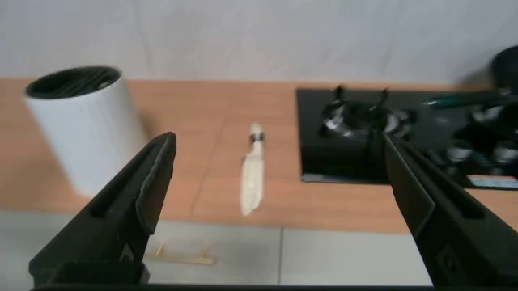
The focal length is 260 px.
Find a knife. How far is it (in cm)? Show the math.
Location: (253, 170)
Edge pixels: (241, 168), (264, 169)
Size in the image = √((264 − 241)² + (169 − 168)²) = 23 px
Actual size ≈ 4.3 cm
Depth = focal length × actual size ÷ size in the image = 260 × 4.3 ÷ 23 = 48.6 cm
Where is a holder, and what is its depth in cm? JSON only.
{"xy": [85, 125], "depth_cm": 40.8}
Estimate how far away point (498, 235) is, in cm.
6.7
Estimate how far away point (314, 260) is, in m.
0.378
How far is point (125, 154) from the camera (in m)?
0.481
